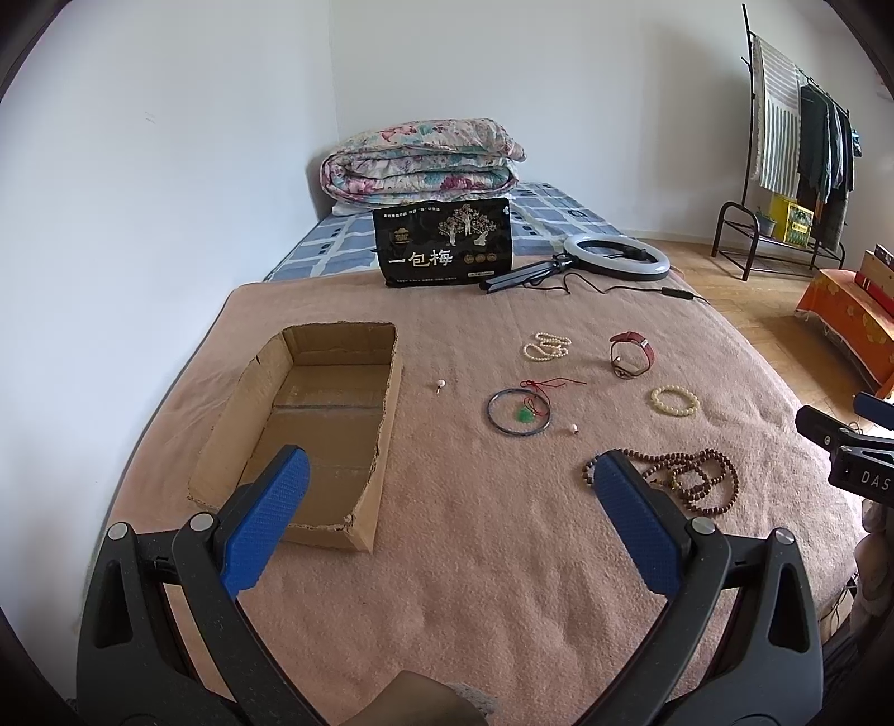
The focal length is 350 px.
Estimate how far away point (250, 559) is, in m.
0.065
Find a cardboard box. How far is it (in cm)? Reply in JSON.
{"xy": [321, 386], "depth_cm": 41.1}
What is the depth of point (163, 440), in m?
0.337
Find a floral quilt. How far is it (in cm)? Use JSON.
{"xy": [451, 159], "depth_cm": 110.4}
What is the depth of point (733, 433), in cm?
29.8
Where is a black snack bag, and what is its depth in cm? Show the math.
Location: (426, 243)
Edges: (376, 246), (511, 239)
Apparent span = sqrt((511 - 376)^2 + (246 - 239)^2) = 135 px
Actual span ≈ 23.9 cm
Depth = focal length * actual span / apparent span = 350 * 23.9 / 135 = 62.0 cm
